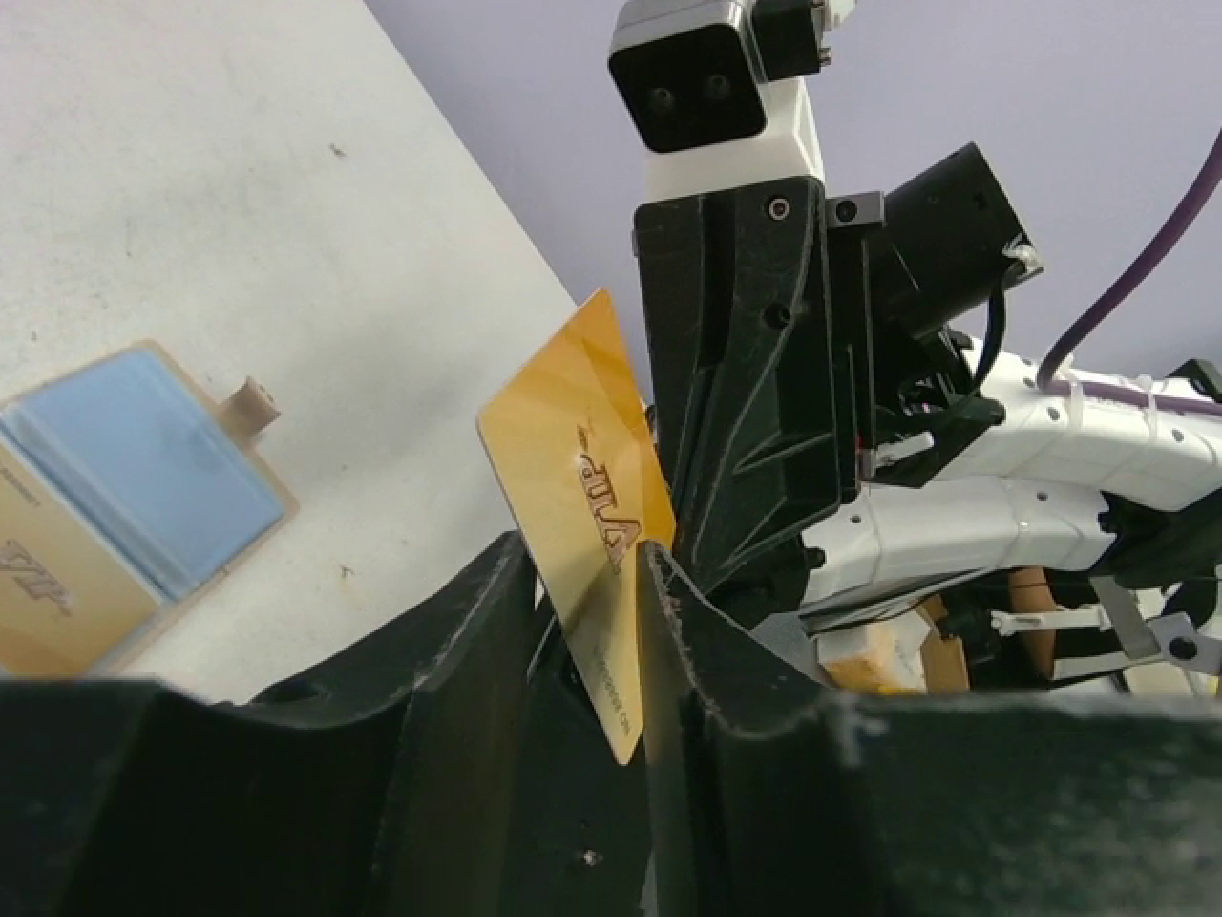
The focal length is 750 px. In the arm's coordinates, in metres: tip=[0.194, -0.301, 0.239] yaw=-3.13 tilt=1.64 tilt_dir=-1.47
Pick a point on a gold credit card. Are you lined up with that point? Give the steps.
Gold credit card: pixel (566, 430)
Spot straight below the gripper: (581, 553)
Offset right in the picture ~ -0.021 m
Offset up in the picture ~ 0.008 m
Picture right, in the arm's axes = (cos(yaw), sin(yaw)) = (cos(-3.13), sin(-3.13)) = (-1.000, -0.012)
Picture up, in the arm's axes = (-sin(yaw), cos(yaw)) = (0.012, -1.000)
Move = offset right * picture right + offset up * picture up = -0.021 * (-1.000, -0.012) + 0.008 * (0.012, -1.000) = (0.021, -0.008) m
Target = tip + move = (0.194, -0.301) + (0.021, -0.008) = (0.215, -0.309) m
Distance to move = sqrt(0.021**2 + (-0.008)**2) = 0.022 m
Lined up (within 0.02 m)? 0.022 >= 0.02, so no
